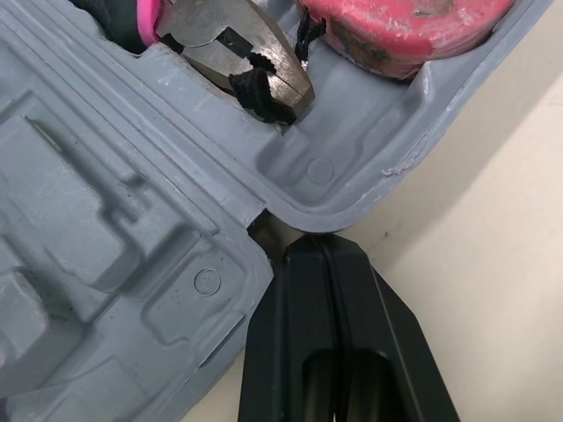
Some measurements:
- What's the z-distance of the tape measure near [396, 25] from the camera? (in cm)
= 9
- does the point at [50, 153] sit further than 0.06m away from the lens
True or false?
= True
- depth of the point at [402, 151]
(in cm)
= 9
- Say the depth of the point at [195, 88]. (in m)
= 0.10
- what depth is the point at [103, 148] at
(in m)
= 0.11
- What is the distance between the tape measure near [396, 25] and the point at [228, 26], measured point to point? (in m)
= 0.05
